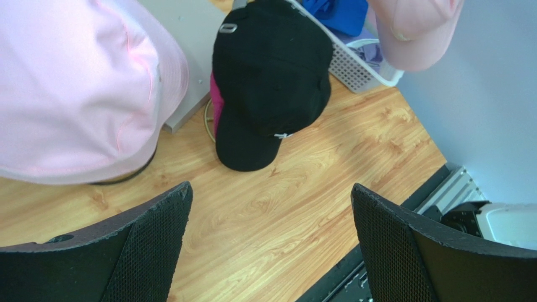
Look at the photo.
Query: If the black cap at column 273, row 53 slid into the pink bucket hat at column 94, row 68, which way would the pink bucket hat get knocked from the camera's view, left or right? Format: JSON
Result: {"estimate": "left"}
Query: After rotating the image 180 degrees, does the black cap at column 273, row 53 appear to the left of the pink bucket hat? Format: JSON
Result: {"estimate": "yes"}
